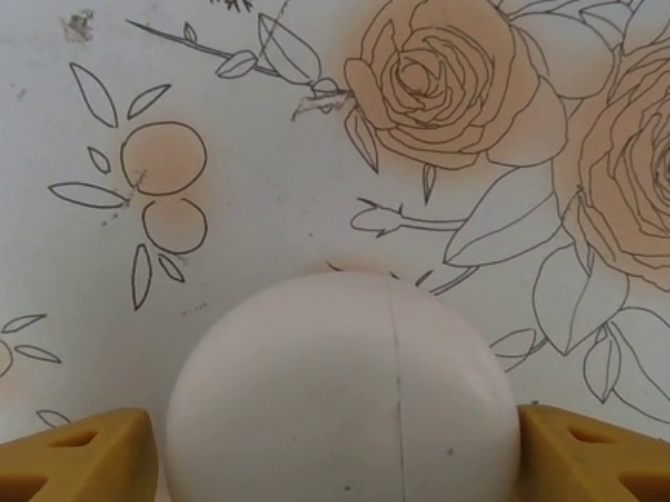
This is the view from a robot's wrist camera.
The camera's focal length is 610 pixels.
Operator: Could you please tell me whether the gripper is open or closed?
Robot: The gripper is open, with its two fingers apart on either side of an object.
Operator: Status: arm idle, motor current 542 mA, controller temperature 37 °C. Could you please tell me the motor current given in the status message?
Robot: The motor current is 542 mA.
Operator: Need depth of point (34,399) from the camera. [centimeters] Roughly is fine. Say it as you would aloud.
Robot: ten centimetres
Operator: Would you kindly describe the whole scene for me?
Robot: A smooth, rounded white object sits between two yellow gripper fingers at the bottom of the view. Behind it is a pale surface decorated with line-drawn roses, leaves and round fruit or berries, shaded in soft orange. The surface has a few small marks and scuffs.
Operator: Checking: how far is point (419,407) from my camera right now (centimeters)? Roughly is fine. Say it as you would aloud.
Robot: eight centimetres
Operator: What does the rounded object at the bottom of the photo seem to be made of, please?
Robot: Smooth, hard plastic
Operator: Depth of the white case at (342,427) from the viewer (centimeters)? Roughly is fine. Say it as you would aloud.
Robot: eight centimetres
